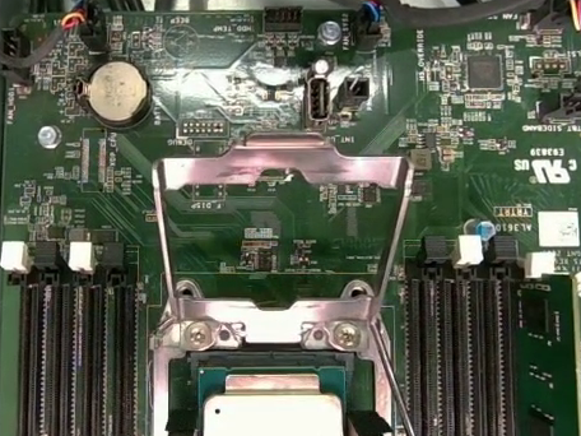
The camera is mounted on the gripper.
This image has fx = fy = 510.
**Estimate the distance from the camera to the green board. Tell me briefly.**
Close to 6.6 inches.

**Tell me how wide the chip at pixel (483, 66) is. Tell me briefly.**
Just about 0.4 inches.

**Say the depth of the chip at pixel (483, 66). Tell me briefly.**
Looks like 6.6 inches.

